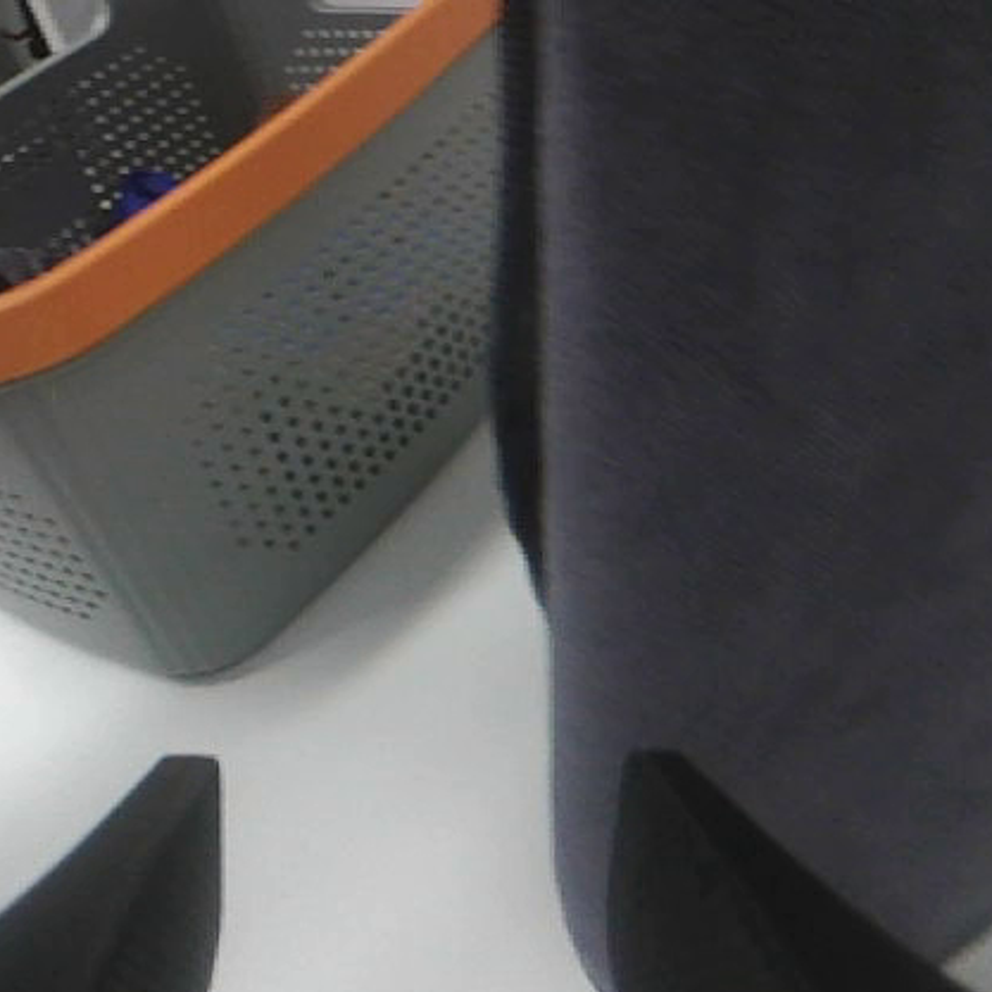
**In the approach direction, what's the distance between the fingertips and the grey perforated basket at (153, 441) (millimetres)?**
291 millimetres

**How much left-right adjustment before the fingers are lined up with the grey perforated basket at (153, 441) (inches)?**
3.3 inches left

